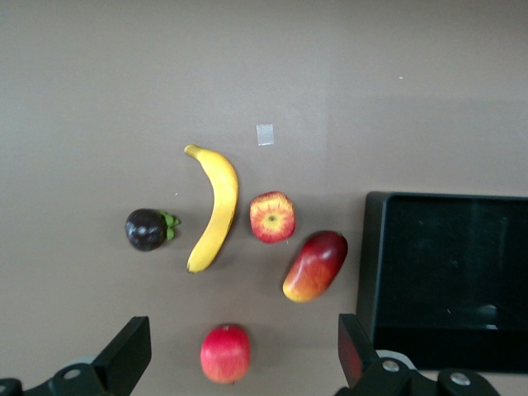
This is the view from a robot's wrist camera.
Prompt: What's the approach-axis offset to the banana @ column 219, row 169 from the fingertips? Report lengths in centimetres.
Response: Around 29.9 cm.

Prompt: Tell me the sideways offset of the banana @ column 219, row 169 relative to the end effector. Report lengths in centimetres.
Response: 5.8 cm to the left.

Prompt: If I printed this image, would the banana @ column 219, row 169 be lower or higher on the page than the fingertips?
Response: Higher.

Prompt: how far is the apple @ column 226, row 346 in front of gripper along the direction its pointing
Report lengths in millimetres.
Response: Around 285 mm.

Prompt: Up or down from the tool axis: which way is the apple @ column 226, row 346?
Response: Down.

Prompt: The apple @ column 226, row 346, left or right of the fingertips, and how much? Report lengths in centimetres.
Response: 4.9 cm to the left.

